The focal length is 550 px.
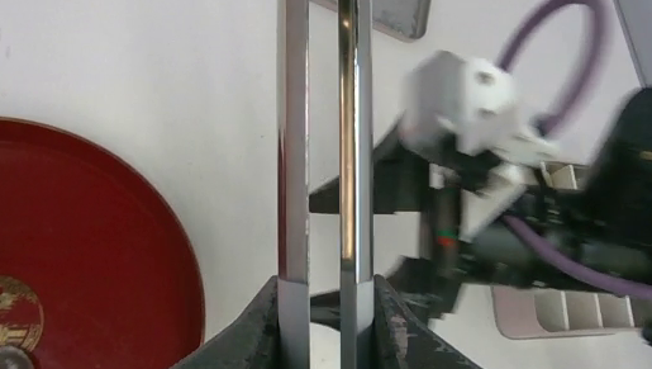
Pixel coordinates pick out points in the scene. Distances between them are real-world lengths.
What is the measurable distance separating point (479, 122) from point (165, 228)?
12.42 inches

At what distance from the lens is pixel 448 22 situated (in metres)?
0.658

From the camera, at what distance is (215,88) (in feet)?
1.698

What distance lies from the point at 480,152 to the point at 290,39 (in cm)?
13.5

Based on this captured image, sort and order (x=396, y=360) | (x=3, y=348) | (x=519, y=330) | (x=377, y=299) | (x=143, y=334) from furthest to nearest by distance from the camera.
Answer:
1. (x=519, y=330)
2. (x=143, y=334)
3. (x=3, y=348)
4. (x=377, y=299)
5. (x=396, y=360)

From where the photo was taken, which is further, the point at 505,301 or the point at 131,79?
the point at 505,301

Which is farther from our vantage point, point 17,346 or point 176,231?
point 176,231

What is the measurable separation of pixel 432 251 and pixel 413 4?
1.510ft

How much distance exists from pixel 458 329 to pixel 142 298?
0.300 meters

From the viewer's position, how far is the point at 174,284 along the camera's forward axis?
1.452ft

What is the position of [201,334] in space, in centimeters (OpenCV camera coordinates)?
(-9.9, 11.9, 43.2)

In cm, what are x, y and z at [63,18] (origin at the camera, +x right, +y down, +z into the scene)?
(-22.7, -14.3, 48.5)

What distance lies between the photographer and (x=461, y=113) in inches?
8.24

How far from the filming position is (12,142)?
429 mm

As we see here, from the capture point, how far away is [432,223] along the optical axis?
0.257 metres

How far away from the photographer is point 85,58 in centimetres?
48.1

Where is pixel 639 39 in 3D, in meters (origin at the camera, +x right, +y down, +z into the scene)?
(0.492, -0.225, 0.858)

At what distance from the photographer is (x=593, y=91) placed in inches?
28.47

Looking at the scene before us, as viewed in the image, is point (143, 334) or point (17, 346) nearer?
point (17, 346)

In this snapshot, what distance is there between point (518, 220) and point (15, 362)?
34.3 cm

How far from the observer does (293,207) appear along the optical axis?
0.101 metres

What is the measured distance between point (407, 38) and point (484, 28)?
121 mm

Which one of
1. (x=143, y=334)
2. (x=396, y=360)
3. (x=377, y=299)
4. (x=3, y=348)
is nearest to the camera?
(x=396, y=360)
